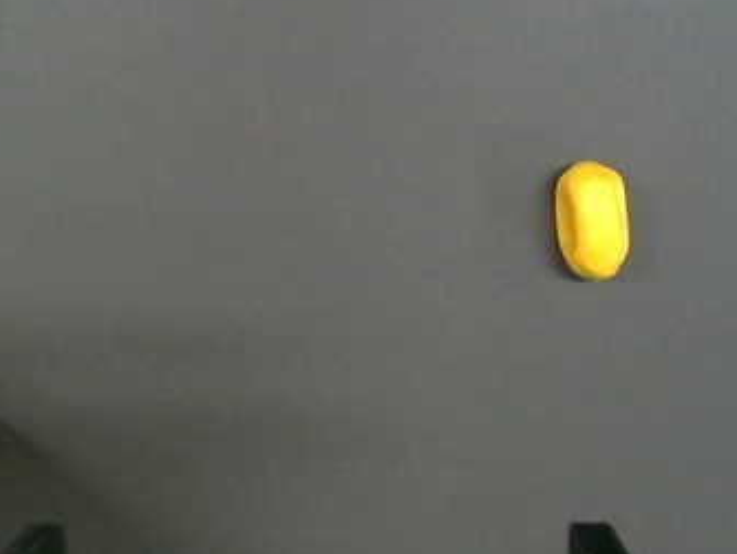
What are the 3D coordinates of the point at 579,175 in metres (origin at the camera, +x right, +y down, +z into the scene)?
(0.142, -0.069, 0.574)

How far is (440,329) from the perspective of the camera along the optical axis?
63.5cm

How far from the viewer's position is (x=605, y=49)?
585mm

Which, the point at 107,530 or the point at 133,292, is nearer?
the point at 133,292

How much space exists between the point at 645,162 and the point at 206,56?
1.046 ft

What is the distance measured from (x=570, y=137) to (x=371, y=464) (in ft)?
0.943

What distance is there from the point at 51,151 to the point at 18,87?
50 mm

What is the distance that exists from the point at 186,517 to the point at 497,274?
310 millimetres

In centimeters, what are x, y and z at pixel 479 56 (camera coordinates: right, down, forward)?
(7.7, -15.4, 58.7)

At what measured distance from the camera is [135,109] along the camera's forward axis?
0.599 metres

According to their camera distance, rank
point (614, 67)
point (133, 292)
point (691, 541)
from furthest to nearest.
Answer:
point (691, 541) > point (133, 292) > point (614, 67)

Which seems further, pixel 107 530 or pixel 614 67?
pixel 107 530

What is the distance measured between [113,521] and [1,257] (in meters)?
0.226

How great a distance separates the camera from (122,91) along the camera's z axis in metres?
0.596

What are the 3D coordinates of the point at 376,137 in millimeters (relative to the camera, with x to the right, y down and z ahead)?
(5, -99, 601)

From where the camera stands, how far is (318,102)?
596 mm

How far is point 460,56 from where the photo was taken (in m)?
0.587

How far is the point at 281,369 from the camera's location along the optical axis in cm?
64.4

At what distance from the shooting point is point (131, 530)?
2.227 feet

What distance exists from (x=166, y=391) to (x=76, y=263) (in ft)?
0.387

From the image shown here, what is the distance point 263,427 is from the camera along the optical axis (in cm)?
65.6

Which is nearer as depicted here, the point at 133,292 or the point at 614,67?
the point at 614,67

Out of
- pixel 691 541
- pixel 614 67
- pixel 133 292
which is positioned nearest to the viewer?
pixel 614 67
